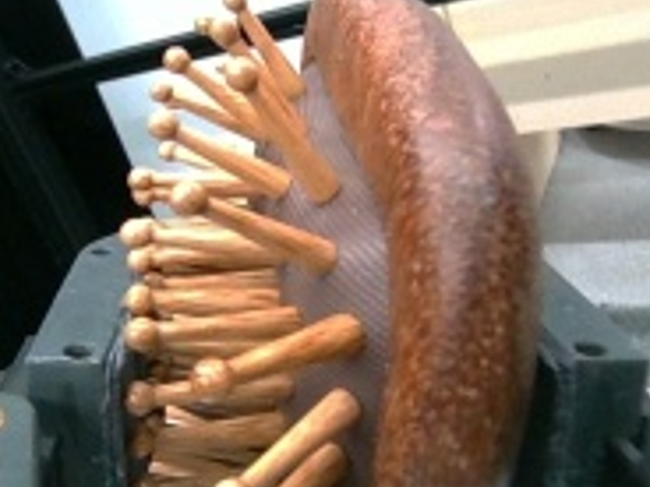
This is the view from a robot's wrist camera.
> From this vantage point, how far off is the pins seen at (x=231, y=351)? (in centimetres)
roughly 8.7 cm
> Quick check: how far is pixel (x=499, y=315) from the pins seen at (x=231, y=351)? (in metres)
roughly 0.032 m
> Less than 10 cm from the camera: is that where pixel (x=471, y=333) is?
yes
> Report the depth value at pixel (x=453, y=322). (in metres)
roughly 0.068 m
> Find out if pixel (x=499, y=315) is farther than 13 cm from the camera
no
